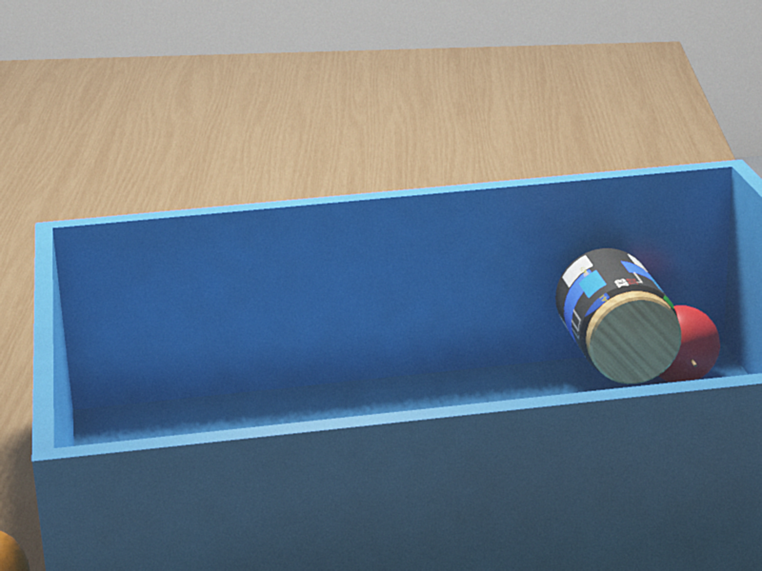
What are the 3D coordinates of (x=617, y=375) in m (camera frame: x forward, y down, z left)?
(1.492, 0.072, -0.190)

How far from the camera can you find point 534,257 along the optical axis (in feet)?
5.21

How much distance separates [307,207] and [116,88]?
910 mm

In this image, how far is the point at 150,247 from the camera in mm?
1528

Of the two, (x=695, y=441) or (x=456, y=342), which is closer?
(x=695, y=441)

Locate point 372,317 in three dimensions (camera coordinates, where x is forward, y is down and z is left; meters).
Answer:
(1.587, 0.027, 0.007)

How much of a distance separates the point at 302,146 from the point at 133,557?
1027 millimetres

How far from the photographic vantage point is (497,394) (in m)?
1.58

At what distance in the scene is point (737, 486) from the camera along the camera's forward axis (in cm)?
125.0

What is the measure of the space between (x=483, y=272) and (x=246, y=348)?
8.34 inches

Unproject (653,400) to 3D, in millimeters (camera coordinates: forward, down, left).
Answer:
(1212, 75, -178)

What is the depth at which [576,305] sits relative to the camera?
4.972 ft

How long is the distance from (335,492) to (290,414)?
358 millimetres

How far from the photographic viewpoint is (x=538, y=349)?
5.333 ft

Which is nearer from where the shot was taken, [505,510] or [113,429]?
[505,510]

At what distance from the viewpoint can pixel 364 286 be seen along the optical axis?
1574 mm

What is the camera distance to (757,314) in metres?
1.56

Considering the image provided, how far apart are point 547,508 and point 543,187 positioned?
0.40 metres

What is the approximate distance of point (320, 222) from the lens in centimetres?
154.4

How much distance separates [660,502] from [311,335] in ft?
1.41

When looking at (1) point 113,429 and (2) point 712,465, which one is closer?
(2) point 712,465
